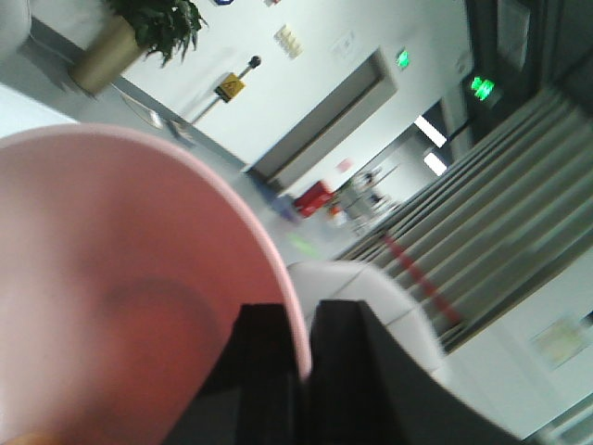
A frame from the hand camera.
- Pick the nearer of point (x=523, y=401) and point (x=445, y=270).
- Going with point (x=523, y=401).
- Compute the depth of point (x=36, y=334) in camera coordinates.
- Its depth is about 0.15m.
- Please report the distance between the lens and point (x=126, y=307).
- About 0.16m.
- How far away does point (x=304, y=368) sit from the point where this was shot?
- Depth: 0.09m.
- Where along the depth axis is point (x=577, y=340), counting from the camera?
- Roughly 2.50m.
- What is the depth value of point (x=540, y=208)?
- I'd say 3.44m.
- Using depth, how far is point (x=126, y=307) from point (x=540, y=208)?
- Best guess: 3.79m.
